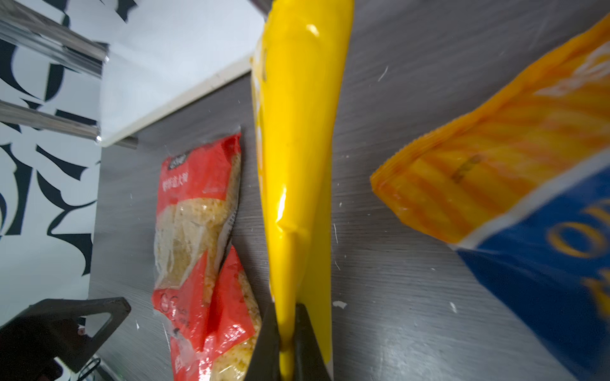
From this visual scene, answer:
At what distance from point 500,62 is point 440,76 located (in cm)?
3.3

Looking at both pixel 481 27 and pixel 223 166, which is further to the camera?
pixel 223 166

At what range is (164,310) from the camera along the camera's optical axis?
26.7 cm

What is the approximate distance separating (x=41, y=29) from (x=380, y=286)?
63.9 cm

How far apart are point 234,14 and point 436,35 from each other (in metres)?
0.18

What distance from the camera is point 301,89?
0.06 meters

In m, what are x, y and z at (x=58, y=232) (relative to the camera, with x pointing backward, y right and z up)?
(-0.590, -0.651, -0.104)

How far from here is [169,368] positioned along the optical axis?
0.33m

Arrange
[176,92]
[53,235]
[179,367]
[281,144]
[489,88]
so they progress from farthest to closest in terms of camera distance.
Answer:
[53,235] → [176,92] → [179,367] → [489,88] → [281,144]

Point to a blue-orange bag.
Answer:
[528, 197]

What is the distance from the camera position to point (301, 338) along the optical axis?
71 mm

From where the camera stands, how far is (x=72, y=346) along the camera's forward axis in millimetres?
186

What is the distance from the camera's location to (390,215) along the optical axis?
168 mm

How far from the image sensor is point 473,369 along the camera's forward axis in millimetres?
132

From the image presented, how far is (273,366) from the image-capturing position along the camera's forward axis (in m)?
0.06

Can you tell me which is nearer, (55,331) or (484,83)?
(484,83)

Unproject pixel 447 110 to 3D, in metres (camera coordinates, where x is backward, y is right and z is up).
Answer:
(-0.153, 0.110, 0.055)

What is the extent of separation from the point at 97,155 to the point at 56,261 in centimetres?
29.8
